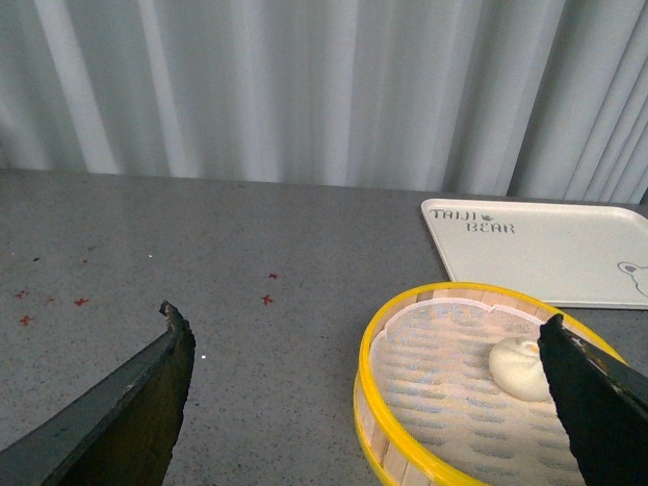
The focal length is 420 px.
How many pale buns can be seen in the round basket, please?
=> One
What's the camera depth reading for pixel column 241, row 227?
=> roughly 63.5 cm
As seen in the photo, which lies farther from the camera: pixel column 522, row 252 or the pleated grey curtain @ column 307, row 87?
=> the pleated grey curtain @ column 307, row 87
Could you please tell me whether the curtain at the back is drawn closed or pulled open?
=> Drawn closed
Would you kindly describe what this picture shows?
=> Two dark gripper fingers reach over a speckled dark grey surface with a yellow-rimmed round steamer basket holding a pale bun, a white tray marked "Taiji Bear" behind it, and a grey curtain in the background.
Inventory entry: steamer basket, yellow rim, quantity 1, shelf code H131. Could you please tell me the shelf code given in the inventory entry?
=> H131
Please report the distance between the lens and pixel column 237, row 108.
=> roughly 71.0 cm
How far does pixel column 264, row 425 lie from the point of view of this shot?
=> roughly 34.1 cm
